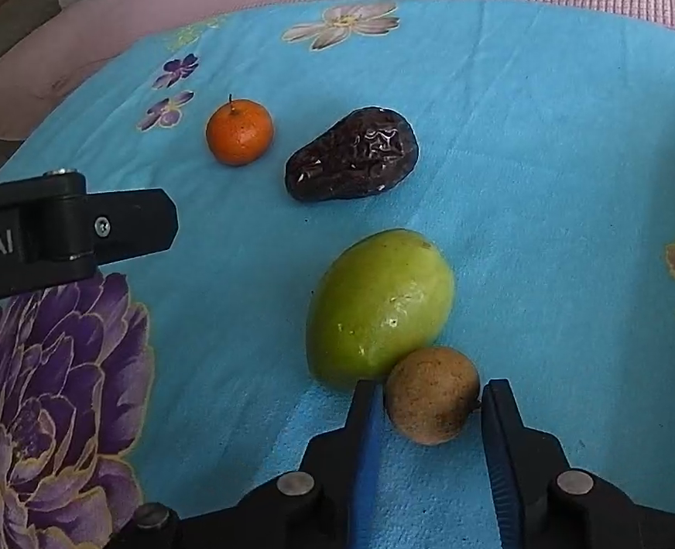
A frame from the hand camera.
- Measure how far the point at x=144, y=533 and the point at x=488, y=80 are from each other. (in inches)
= 9.3
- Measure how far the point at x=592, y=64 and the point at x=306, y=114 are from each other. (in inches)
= 6.1
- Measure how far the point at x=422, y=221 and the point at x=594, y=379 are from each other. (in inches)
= 3.4
